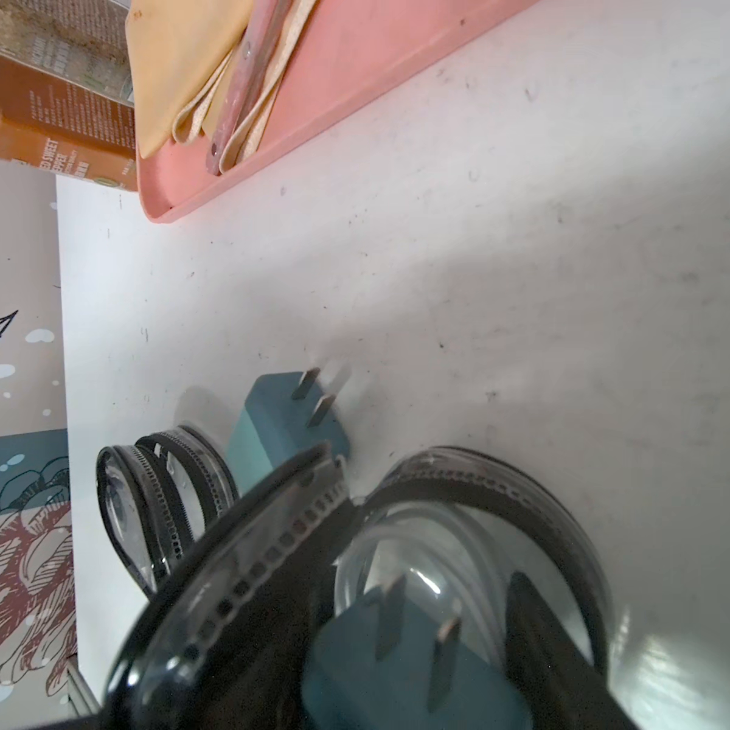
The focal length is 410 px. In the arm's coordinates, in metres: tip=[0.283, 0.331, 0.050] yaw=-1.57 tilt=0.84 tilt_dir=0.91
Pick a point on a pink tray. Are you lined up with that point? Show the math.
Pink tray: at (370, 41)
Where the gripper would land, going straight down: (407, 594)
Gap right in the picture ≈ -0.042 m
Gap up in the picture ≈ 0.157 m
Picture right, in the arm's axes = (cos(yaw), sin(yaw)) = (cos(-1.57), sin(-1.57)) = (0.001, -1.000)
Picture up, in the arm's axes = (-sin(yaw), cos(yaw)) = (1.000, 0.001)
Move = gap right × picture right + gap up × picture up = -0.042 × (0.001, -1.000) + 0.157 × (1.000, 0.001) = (0.157, 0.042) m
New position = tip + move = (0.283, 0.331) + (0.157, 0.042) = (0.440, 0.373) m
Distance to move = √(0.157² + 0.042²) = 0.163 m
Lined up (within 0.02 m)? 0.163 ≥ 0.02, so no
